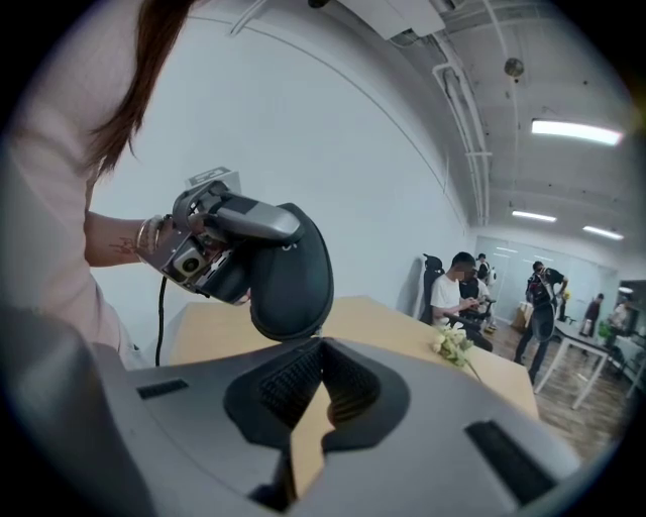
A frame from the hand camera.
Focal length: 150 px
| depth order pixel column 360, row 217 vs the case @ column 294, row 272 - farther | pixel column 360, row 217 |
| depth order pixel column 431, row 164 vs pixel column 315, row 176 - farther | pixel column 431, row 164 |
| depth order pixel column 445, row 232 vs pixel column 426, row 287 - farther | pixel column 445, row 232 |
| depth order pixel column 287, row 183 vs pixel column 431, row 273 - farther | pixel column 431, row 273 |
| 3D distance between pixel column 431, row 164 and the case @ column 294, row 272 | 2.07 metres |
